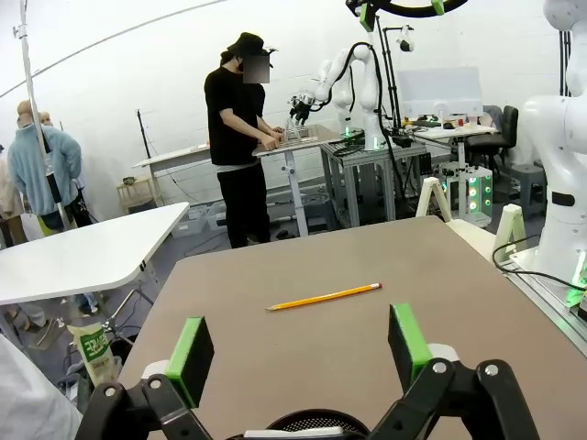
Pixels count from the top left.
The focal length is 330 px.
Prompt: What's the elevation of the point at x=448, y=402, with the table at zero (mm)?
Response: 211

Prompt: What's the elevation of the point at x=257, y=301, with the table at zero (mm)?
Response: 0

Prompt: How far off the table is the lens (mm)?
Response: 304

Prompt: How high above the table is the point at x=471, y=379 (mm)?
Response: 216

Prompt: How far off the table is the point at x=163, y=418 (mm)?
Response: 231

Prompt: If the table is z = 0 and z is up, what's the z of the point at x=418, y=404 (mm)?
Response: 224

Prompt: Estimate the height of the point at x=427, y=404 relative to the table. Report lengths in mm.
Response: 223

